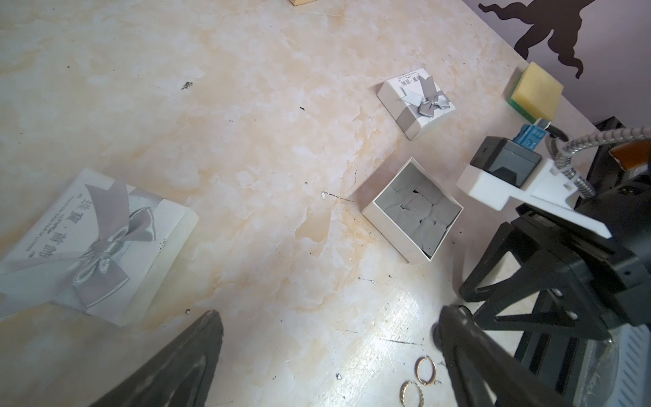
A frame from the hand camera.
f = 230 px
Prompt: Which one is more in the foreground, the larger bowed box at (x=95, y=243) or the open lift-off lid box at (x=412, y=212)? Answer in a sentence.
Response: Looking at the larger bowed box at (x=95, y=243) and the open lift-off lid box at (x=412, y=212), the camera sits closer to the larger bowed box.

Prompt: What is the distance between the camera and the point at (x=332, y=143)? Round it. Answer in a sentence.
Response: From the look of it, the point at (x=332, y=143) is 10 inches from the camera.

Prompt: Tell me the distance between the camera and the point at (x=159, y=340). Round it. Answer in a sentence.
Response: The z-distance from the camera to the point at (x=159, y=340) is 6 inches.

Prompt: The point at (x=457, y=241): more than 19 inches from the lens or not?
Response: No

